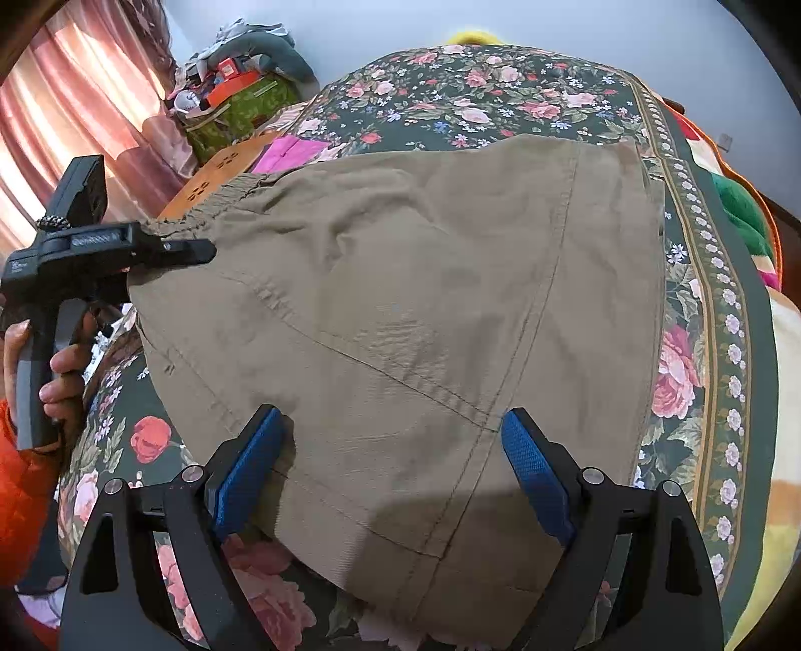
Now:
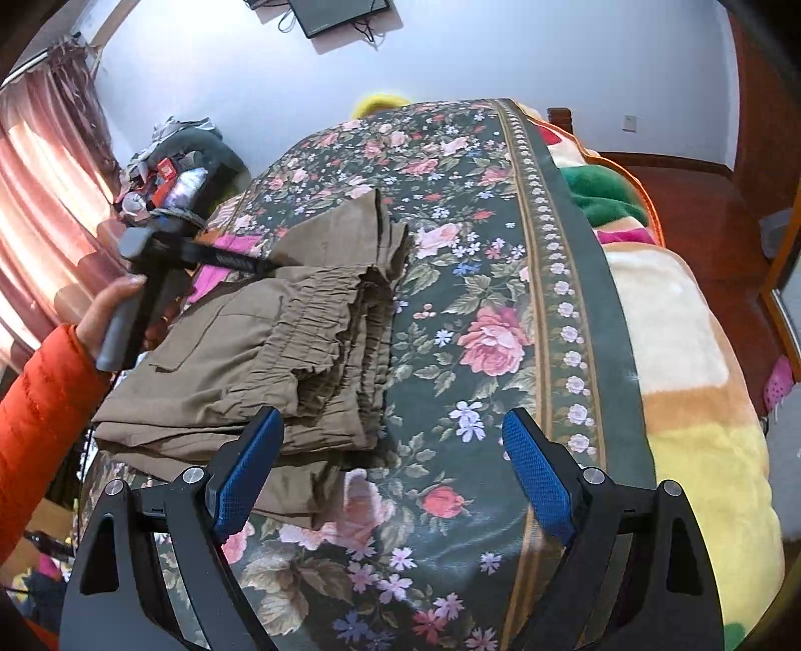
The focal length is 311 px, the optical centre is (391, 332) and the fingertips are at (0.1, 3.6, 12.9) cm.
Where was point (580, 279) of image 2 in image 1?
[748, 321]
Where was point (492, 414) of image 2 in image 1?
[654, 471]
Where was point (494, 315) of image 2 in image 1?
[666, 331]
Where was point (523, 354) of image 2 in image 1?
[693, 398]
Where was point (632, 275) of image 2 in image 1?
[784, 336]
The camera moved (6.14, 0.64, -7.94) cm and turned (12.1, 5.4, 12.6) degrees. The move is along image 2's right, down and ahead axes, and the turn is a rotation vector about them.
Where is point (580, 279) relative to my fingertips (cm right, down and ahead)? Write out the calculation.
In image 1: (748, 321)
Lens distortion: too large to triangulate
Estimated depth ≈ 18.6 cm
Right of the camera ≈ 13.2 cm
Down from the camera ≈ -3.7 cm
From the fingertips = (right, down, depth) - fingertips = (13.2, -3.7, 18.6) - (0.1, 3.6, 12.9) = (13.1, -7.3, 5.7) cm
Between the fingers? no
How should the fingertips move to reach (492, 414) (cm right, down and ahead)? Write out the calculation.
In image 1: (654, 471)
Lens distortion: too large to triangulate
Estimated depth ≈ 16.4 cm
Right of the camera ≈ 5.7 cm
Down from the camera ≈ 4.6 cm
From the fingertips = (right, down, depth) - fingertips = (5.7, 4.6, 16.4) - (0.1, 3.6, 12.9) = (5.6, 1.0, 3.5) cm
Between the fingers? no
